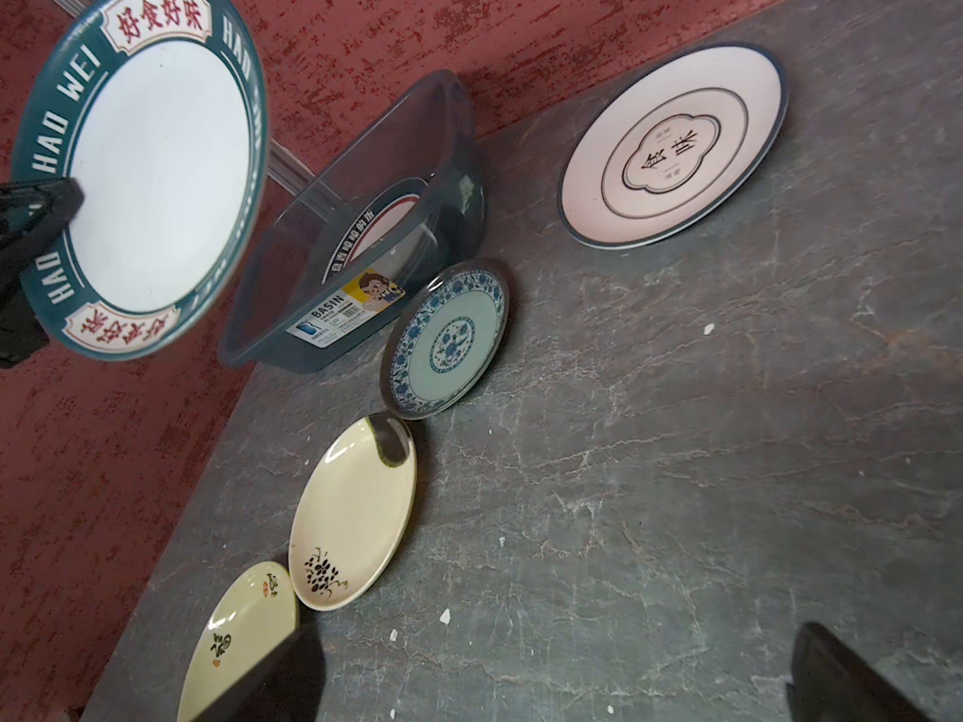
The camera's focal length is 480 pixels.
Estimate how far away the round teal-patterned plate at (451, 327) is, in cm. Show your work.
Actual span ~ 15.3 cm
Opposite edges: (393, 411), (500, 265)
Apparent span = sqrt((500 - 393)**2 + (411 - 265)**2) = 181 px
Depth = focal length * actual span / apparent span = 480 * 15.3 / 181 = 40.6 cm
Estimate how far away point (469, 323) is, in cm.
42.8
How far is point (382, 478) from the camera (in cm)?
40.5
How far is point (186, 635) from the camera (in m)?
0.484
